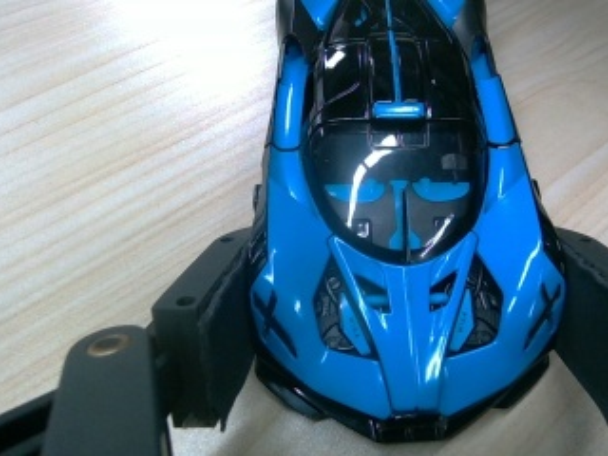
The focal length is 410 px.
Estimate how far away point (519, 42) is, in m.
0.161
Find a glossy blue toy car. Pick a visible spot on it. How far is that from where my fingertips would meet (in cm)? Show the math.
Where the fingertips would meet: pixel (396, 255), depth ≈ 11.4 cm
Glossy blue toy car: pixel (407, 257), depth ≈ 7.7 cm
Forward = object depth - fingertip depth = 7.7 - 11.4 = -3.7 cm
Right of the fingertips ≈ -0.1 cm
Down from the fingertips ≈ -0.2 cm
Distance = √(forward² + right² + down²) = √((-3.7)² + (-0.1)² + (-0.2)²) = 3.7 cm
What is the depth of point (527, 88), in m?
0.148
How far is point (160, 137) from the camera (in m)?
0.136
